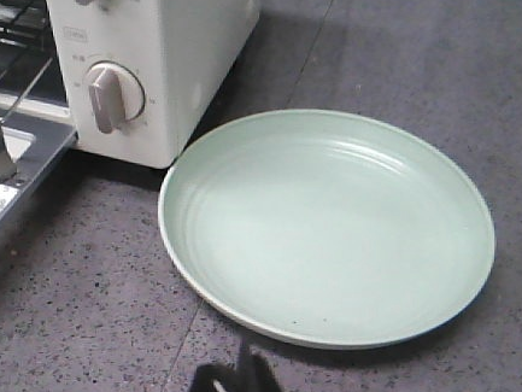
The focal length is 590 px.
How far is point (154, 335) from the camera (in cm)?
32.2
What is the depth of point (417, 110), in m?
0.472
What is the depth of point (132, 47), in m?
0.314
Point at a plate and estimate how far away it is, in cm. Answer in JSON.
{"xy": [324, 228], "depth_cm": 37.5}
